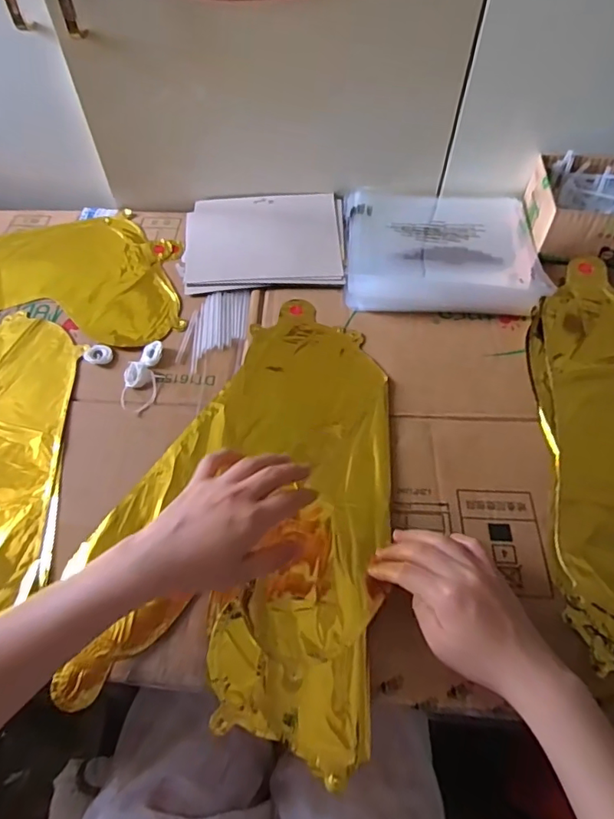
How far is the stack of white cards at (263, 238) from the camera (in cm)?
68.5
